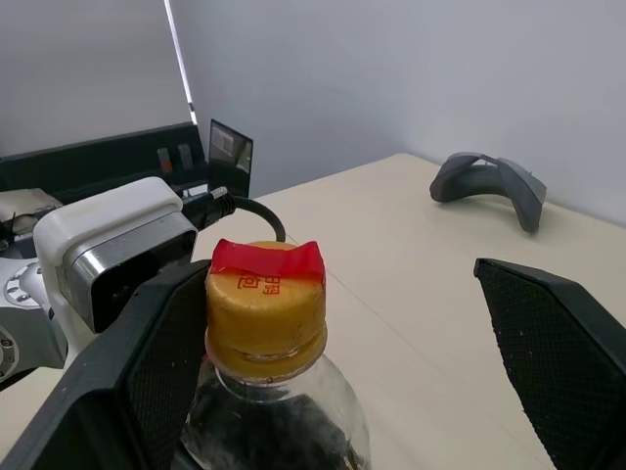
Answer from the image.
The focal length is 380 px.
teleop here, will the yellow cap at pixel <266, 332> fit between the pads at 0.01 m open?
No.
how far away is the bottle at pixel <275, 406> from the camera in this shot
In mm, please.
105 mm.
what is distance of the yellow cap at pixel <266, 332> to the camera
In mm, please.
89 mm.
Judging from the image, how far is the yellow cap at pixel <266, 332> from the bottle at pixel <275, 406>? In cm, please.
3.0 cm.
